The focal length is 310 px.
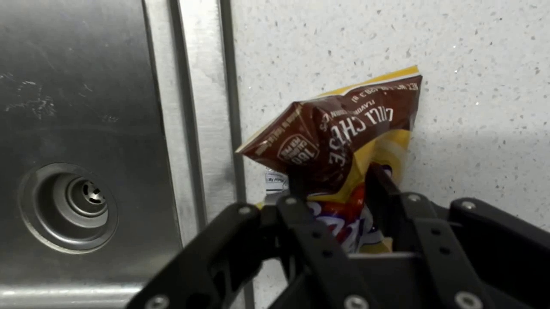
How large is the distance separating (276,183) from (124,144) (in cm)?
21.5

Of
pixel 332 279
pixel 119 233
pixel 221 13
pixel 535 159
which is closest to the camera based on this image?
pixel 332 279

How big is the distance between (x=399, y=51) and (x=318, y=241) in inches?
5.72

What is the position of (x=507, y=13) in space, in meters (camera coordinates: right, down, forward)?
(0.135, -0.081, 0.184)

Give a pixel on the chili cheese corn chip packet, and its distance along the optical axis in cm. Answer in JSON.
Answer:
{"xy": [343, 137], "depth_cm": 15.1}

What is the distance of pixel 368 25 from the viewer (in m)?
0.187

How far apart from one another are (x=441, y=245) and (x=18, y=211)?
0.456 m

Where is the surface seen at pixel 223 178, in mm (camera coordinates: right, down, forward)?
(-37, 18, 211)

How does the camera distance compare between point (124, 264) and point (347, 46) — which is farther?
point (124, 264)

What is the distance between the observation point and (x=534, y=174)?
0.693 feet

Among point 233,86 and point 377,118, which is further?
point 233,86

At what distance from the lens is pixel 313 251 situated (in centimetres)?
8.8

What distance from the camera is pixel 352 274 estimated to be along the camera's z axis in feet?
0.257

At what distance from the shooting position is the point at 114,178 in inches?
14.03

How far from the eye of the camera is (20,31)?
31.2 cm

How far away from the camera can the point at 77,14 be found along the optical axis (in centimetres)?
30.6

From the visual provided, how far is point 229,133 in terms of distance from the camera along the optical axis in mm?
202

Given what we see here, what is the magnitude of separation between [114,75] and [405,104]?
0.285 metres
